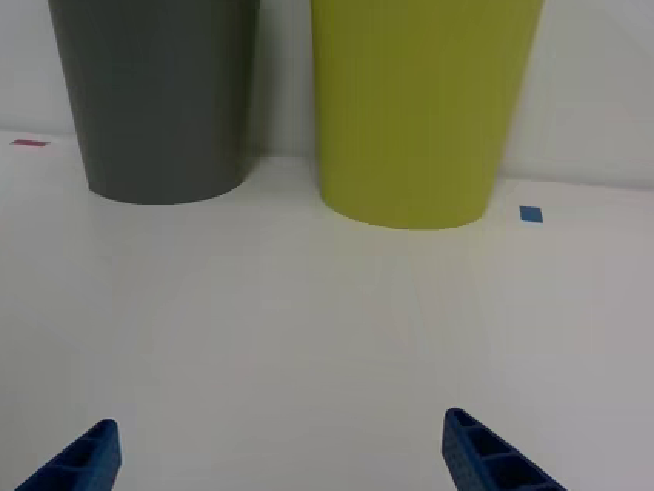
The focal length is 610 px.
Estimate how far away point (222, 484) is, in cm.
26.7
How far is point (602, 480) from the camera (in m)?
0.272
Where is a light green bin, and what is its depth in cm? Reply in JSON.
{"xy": [419, 65], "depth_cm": 44.9}
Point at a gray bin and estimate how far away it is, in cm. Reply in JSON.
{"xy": [157, 51], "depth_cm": 48.5}
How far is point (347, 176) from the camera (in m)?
0.523
